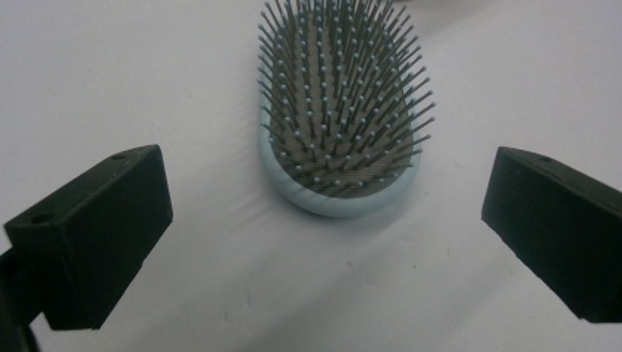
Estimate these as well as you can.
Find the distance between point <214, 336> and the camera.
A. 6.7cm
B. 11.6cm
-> B
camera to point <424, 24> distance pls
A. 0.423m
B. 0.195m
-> B
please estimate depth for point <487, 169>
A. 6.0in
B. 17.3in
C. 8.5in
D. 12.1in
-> A
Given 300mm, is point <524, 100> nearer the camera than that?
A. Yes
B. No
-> A
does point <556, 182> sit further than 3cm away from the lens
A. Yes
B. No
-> A
